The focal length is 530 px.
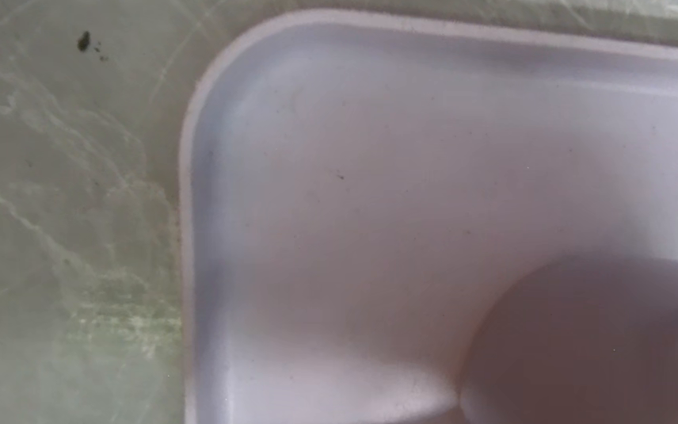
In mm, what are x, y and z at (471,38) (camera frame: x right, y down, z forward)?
(34, -40, 132)

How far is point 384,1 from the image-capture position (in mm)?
143

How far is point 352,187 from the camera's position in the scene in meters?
0.14

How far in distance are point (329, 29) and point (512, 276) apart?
0.08 m

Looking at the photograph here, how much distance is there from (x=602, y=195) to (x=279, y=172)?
9.0 cm

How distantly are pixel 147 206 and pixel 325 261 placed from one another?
0.05 metres

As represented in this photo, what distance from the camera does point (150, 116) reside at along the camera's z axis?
0.14 metres

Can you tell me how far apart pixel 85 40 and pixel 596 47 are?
12.6cm

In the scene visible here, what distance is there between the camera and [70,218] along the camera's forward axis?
14.6cm

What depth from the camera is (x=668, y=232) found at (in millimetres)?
145

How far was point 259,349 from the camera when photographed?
14.7 centimetres

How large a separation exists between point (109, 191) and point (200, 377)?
0.05m

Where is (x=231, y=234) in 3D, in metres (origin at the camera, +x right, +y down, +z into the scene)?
(-0.026, 0.006, 0.143)

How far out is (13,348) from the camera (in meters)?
0.15

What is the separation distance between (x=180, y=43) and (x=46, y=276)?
64mm

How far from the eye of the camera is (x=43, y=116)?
144mm

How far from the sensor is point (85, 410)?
15.0 cm

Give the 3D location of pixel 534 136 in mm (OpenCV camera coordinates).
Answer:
(54, -19, 142)
